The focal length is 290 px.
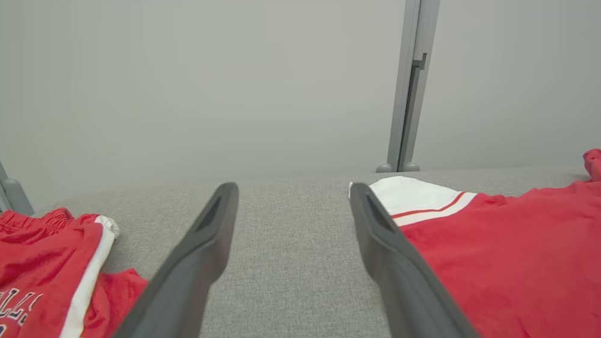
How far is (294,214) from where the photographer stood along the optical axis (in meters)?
0.34

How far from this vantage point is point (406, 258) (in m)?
0.07

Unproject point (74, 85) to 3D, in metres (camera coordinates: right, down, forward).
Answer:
(-0.490, -0.182, 0.629)

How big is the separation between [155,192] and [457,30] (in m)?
0.65

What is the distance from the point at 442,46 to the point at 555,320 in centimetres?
58.5

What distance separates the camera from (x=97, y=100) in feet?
2.12

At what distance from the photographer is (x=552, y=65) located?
64.2 centimetres

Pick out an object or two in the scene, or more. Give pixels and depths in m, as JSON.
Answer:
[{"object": "red shorts", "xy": [9, 276], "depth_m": 0.221}, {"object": "red jersey", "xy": [548, 264], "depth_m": 0.228}]

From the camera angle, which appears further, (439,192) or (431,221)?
(439,192)

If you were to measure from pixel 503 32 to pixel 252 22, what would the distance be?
20.68 inches

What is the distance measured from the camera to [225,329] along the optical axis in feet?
0.69

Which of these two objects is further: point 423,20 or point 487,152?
point 487,152

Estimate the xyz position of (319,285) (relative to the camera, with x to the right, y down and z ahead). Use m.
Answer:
(0.016, 0.096, 0.240)

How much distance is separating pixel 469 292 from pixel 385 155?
54.5 cm

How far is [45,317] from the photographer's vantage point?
198 millimetres

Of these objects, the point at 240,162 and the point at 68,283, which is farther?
the point at 240,162

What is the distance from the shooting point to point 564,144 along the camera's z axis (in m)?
0.73

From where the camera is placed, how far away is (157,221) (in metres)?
0.34
